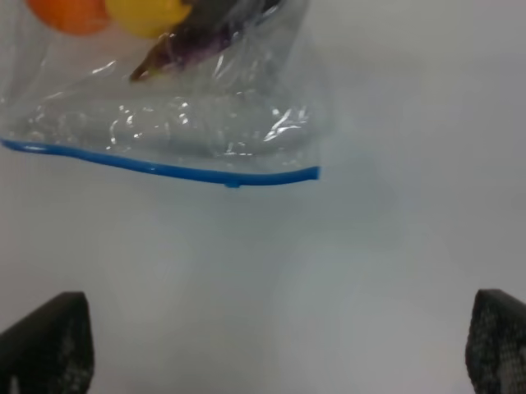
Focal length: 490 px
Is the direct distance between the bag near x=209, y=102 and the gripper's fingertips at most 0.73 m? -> Yes
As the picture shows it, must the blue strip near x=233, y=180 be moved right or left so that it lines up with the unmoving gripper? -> Right
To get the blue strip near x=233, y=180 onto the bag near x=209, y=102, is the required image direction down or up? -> Up
